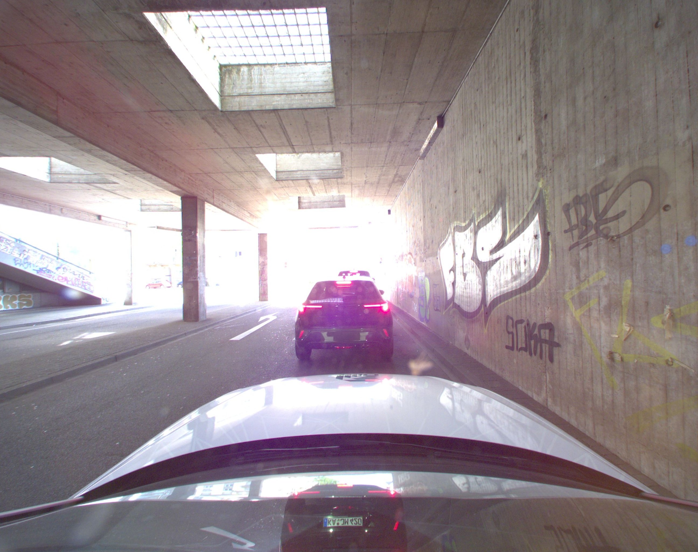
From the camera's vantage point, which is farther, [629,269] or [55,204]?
[55,204]

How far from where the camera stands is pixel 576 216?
7.76 ft

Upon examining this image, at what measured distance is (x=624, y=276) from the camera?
1969 mm

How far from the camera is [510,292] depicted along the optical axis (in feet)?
11.1

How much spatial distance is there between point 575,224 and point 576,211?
0.37 ft

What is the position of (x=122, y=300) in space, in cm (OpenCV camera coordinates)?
(-1581, 175, 1781)

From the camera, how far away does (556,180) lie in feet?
8.56

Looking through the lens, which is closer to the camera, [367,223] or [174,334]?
[174,334]

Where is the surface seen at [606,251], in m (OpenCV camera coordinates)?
(2.03, -0.18, 2.10)

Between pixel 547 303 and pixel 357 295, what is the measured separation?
2.65 m

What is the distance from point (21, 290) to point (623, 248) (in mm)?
22061

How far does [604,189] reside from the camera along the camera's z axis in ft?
6.91

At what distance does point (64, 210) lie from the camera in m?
12.0

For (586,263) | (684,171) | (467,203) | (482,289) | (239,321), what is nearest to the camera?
(684,171)

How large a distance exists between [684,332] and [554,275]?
3.59 feet

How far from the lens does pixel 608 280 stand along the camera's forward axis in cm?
210

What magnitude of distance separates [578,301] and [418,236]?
5697 millimetres

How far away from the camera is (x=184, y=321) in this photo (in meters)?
8.46

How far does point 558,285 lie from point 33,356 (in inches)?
328

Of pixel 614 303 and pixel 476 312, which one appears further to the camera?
pixel 476 312

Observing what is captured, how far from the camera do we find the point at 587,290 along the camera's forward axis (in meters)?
2.28

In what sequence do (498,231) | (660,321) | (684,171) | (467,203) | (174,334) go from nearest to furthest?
(684,171)
(660,321)
(498,231)
(467,203)
(174,334)

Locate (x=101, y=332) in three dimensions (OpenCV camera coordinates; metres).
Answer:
(-7.32, 1.65, 7.58)
